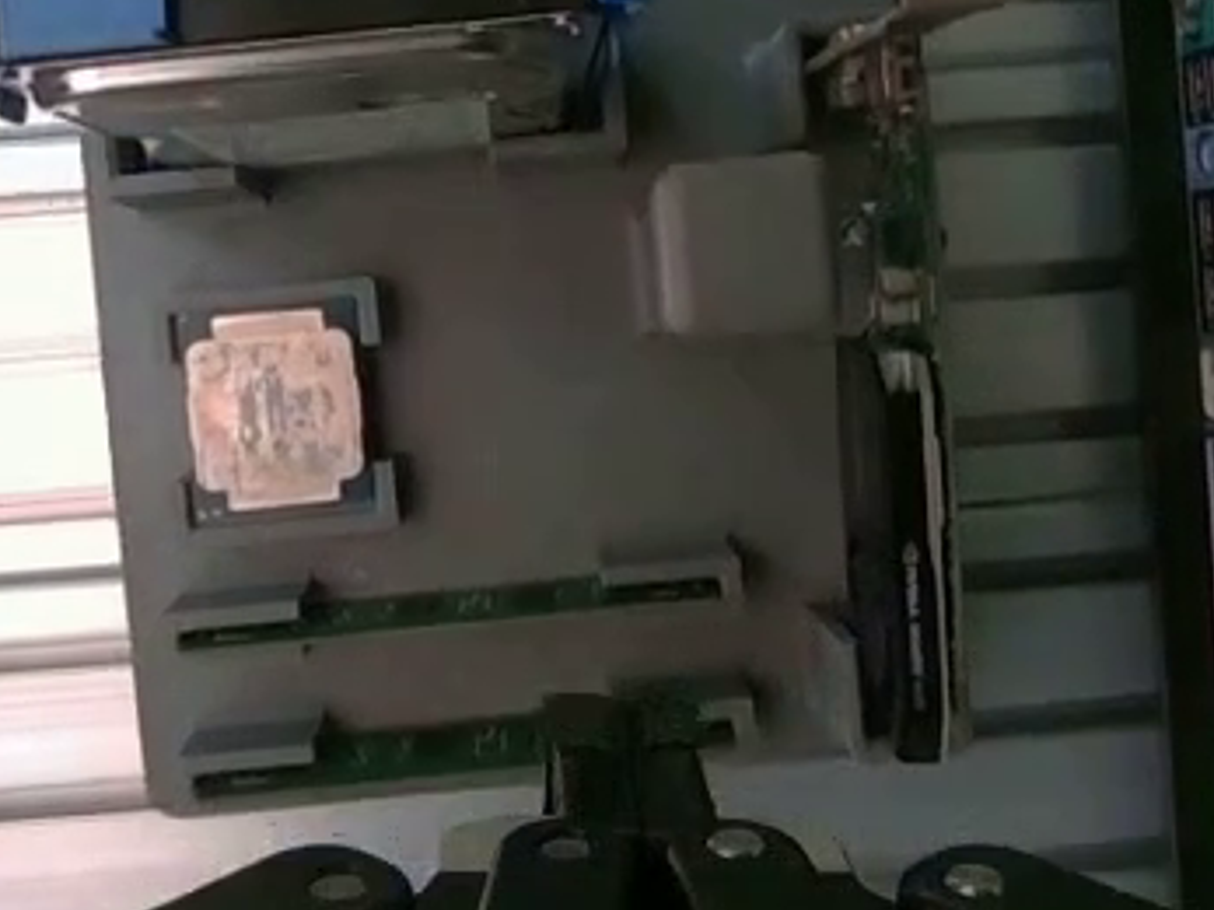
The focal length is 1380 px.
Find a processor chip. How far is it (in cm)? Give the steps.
Pixel: (271, 390)
Edge pixels: (266, 313), (283, 505)
Size in the image = sqrt((283 - 266)**2 + (505 - 313)**2) = 193 px
True size ~ 4.9 cm
Distance from the camera = focal length * true size / size in the image = 1380 * 4.9 / 193 = 35.0 cm
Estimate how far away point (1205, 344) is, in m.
0.355
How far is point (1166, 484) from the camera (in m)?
0.361
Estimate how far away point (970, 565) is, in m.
0.375
